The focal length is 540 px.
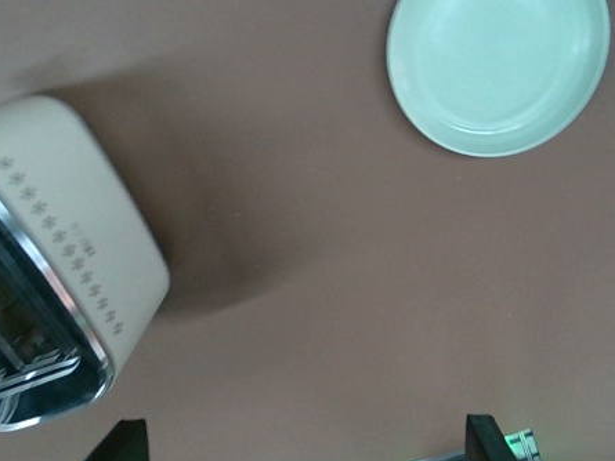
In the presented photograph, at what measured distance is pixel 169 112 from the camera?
0.541m

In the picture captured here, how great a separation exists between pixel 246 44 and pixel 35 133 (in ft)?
0.658

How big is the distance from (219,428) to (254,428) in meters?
0.047

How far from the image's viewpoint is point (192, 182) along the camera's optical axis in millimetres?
569

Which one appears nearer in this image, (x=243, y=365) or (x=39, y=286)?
(x=39, y=286)

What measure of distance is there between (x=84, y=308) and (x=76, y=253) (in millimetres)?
46

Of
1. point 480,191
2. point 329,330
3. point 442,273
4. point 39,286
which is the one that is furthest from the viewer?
point 329,330

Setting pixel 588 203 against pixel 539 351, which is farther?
pixel 539 351

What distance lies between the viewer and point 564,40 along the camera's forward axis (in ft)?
1.570

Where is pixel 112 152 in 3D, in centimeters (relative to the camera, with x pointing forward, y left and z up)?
(56.2, 19.9, 8.0)

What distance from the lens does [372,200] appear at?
0.563 m

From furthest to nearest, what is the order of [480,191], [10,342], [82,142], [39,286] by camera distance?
[480,191]
[82,142]
[10,342]
[39,286]

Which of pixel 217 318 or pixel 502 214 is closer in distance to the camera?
pixel 502 214

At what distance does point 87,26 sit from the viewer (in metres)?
0.514

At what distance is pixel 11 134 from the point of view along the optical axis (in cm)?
43.9

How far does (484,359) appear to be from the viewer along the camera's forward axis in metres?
0.635

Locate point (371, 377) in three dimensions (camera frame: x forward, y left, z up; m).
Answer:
(0.657, -0.079, -0.181)

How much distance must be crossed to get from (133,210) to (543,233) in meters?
0.434

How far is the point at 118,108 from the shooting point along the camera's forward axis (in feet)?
1.781

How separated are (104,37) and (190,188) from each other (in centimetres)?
16.4

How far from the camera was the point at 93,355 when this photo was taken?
444 mm

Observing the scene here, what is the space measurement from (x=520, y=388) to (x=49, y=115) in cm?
60.1

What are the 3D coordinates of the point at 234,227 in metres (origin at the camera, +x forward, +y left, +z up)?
(0.587, 0.078, 0.004)
